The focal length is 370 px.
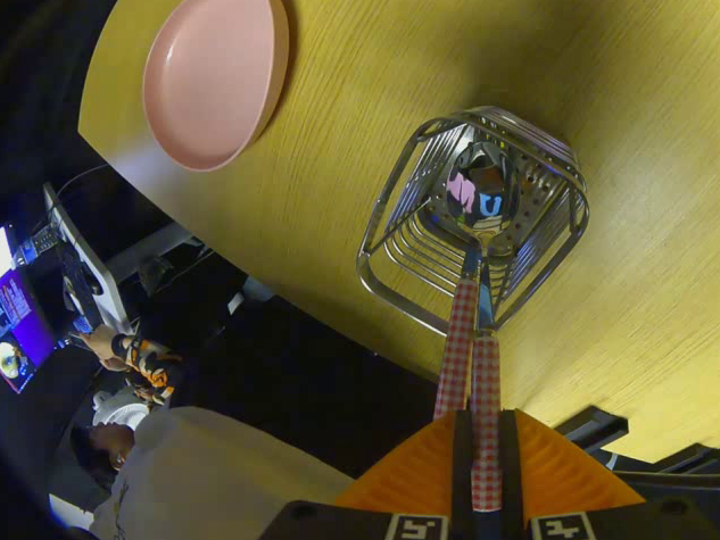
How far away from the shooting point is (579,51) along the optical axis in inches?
5.92

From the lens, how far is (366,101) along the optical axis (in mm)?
240

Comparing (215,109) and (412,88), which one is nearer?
(412,88)

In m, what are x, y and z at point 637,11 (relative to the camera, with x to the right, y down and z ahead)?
(0.134, -0.174, 0.115)

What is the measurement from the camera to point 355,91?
240 millimetres

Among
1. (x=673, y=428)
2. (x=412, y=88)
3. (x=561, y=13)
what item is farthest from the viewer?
(x=673, y=428)

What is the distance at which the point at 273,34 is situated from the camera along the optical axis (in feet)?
0.697

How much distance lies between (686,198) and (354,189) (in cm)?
23.6

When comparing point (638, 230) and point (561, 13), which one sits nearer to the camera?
point (561, 13)

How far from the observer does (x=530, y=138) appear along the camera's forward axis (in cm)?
15.7

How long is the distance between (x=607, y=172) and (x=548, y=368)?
0.654 feet

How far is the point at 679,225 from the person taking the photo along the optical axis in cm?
16.6

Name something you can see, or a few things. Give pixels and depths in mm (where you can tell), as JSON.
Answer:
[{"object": "fork", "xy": [458, 348], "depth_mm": 148}, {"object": "spoon", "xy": [481, 189]}, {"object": "yellow table", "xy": [687, 189], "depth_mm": 153}, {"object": "wire holder", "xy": [390, 223]}, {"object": "pink plate", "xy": [214, 69], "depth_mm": 279}]

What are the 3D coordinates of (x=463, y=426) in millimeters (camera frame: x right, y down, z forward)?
(32, 64, 117)

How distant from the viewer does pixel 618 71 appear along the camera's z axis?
14.4 cm

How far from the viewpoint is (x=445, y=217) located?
24.6cm

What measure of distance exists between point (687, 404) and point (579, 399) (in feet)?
0.359

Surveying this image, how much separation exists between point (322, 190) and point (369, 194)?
0.045 metres
